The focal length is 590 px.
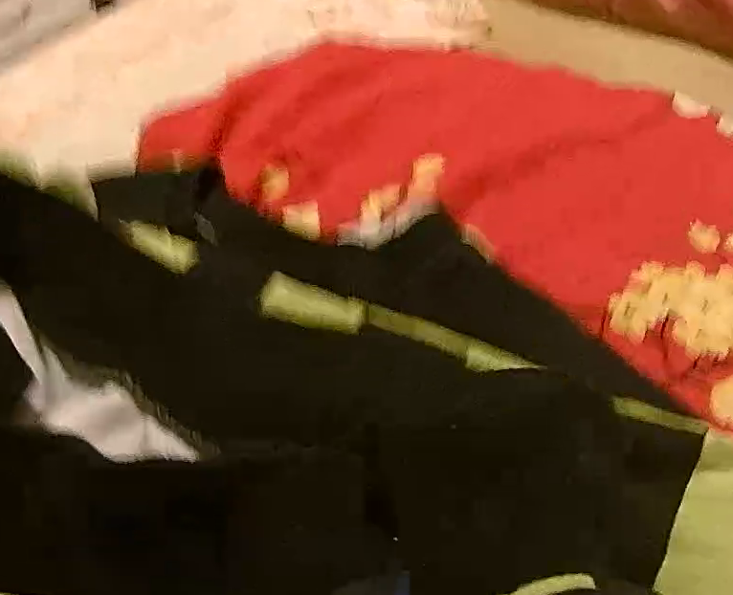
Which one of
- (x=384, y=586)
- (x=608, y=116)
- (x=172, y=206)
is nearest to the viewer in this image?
(x=384, y=586)

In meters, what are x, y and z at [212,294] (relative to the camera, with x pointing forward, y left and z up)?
(0.217, 0.058, 0.003)

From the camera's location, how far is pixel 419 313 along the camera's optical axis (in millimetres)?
216

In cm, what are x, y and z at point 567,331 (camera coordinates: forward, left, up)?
(20.4, -7.3, -1.2)

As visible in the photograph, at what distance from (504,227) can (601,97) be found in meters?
0.17

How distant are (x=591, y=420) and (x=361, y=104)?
273 millimetres

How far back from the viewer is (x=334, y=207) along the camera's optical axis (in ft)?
0.98

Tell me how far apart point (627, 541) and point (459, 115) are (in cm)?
28.3

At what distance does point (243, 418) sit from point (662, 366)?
0.15 meters

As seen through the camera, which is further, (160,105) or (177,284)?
(160,105)

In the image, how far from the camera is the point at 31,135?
0.47 metres

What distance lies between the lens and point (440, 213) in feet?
0.79

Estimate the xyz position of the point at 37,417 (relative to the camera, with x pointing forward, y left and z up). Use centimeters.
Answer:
(19.1, 12.5, -3.8)

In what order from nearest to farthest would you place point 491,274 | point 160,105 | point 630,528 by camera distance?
point 630,528 → point 491,274 → point 160,105

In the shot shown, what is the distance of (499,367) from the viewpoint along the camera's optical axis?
0.19 m

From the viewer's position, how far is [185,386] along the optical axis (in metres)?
0.19

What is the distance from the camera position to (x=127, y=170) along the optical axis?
31.6 centimetres

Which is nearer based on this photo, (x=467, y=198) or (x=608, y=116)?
(x=467, y=198)

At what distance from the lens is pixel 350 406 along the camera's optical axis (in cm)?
17.6

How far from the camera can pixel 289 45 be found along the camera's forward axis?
522mm

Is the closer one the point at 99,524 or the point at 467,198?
the point at 99,524

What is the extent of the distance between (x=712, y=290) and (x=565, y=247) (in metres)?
0.07

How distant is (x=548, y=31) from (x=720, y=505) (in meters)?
0.54
